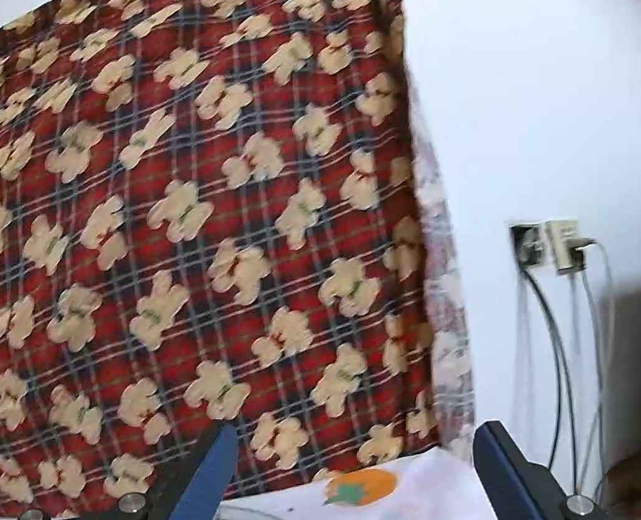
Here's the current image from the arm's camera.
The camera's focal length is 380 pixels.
Operator: please estimate depth for point (x=282, y=507)
Robot: 369mm
Operator: Work out which of point (x=53, y=147) and point (x=462, y=245) is closer to the camera.
Robot: Point (x=53, y=147)
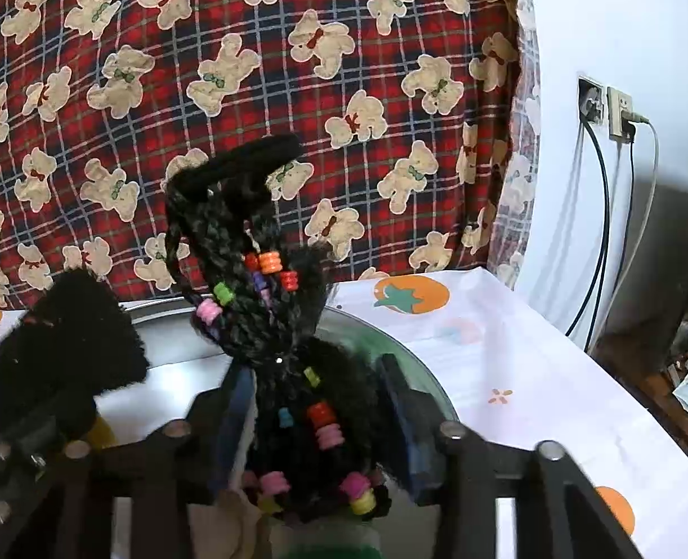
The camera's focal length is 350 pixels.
Operator: please estimate depth for point (x=534, y=468)
Robot: 70mm
Operator: Work out which of point (x=363, y=302) and point (x=567, y=419) is closer to the camera.
Robot: Point (x=567, y=419)
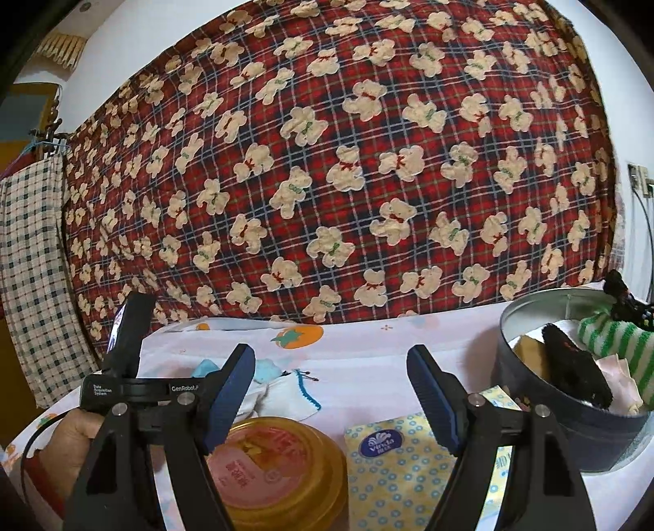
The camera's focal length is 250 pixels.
Operator: please estimate depth for point (x=321, y=277)
Robot: 428mm
Operator: Work out which of point (x=243, y=460) and point (x=372, y=271) is closer to the camera.
Robot: Point (x=243, y=460)
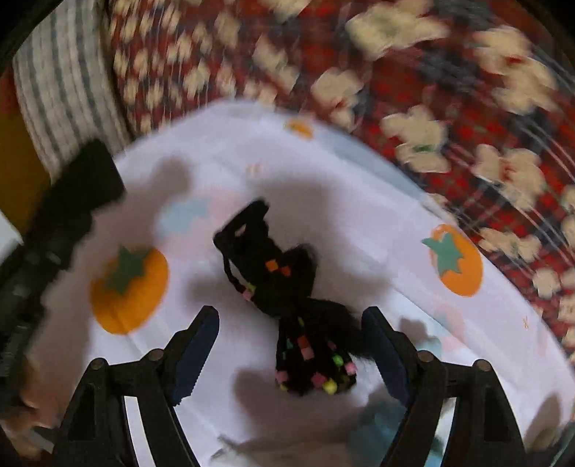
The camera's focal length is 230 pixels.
Operator: please estimate depth for point (x=120, y=171)
Robot: 237mm
Operator: Work out which of point (x=293, y=433) and point (x=433, y=146) is closer to the camera.
Robot: Point (x=293, y=433)
